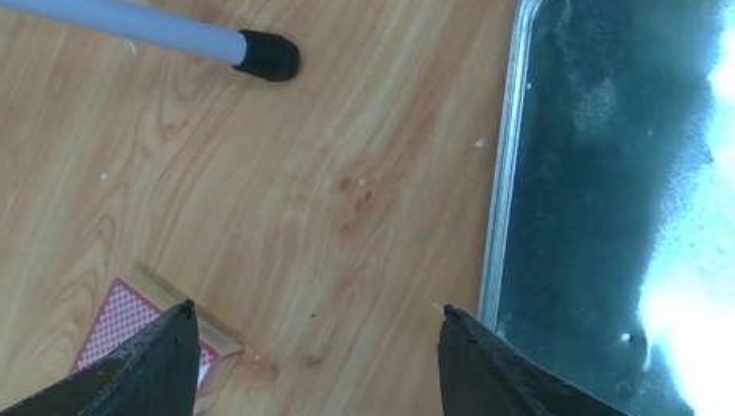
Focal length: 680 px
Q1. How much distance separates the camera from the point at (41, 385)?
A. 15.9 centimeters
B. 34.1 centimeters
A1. B.

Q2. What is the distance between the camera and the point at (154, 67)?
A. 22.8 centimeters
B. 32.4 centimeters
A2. B.

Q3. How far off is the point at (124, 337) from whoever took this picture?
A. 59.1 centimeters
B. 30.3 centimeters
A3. B.

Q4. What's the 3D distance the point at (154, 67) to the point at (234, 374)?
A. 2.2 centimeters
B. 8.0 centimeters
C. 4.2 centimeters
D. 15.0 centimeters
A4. D.

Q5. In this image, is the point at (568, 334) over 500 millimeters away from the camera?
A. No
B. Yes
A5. A.

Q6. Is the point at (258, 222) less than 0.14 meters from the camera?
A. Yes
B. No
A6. B.

